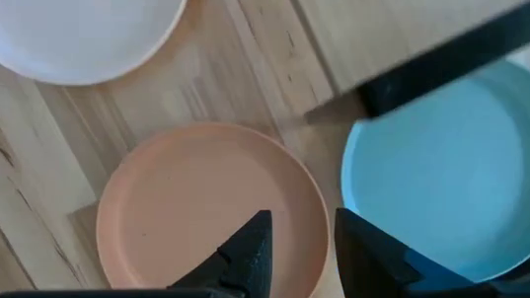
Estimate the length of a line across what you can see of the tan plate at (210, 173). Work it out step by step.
Actual size ≈ 18.8 cm
Opposite edges: (106, 187), (328, 248)
Apparent size = √((328 - 106)² + (248 - 187)²) = 230 px
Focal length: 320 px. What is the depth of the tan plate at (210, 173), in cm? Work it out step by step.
Depth = focal length × actual size / apparent size = 320 × 18.8 / 230 = 26.2 cm
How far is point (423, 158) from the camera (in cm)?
27.1
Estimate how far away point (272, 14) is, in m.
0.253
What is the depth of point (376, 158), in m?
0.271
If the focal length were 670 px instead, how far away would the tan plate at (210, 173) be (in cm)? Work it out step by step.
Depth = focal length × actual size / apparent size = 670 × 18.8 / 230 = 54.8 cm
